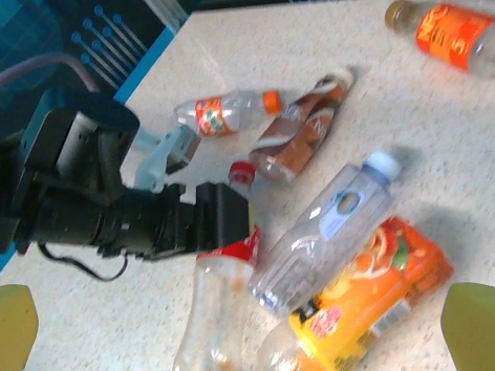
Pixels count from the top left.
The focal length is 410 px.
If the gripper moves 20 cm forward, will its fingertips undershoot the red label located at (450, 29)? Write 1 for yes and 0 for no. 1
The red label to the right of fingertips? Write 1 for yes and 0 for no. 1
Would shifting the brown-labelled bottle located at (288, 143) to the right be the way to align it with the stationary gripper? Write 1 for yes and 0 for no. 0
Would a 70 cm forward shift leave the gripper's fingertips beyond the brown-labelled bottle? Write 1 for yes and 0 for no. 1
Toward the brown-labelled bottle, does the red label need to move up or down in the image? Down.
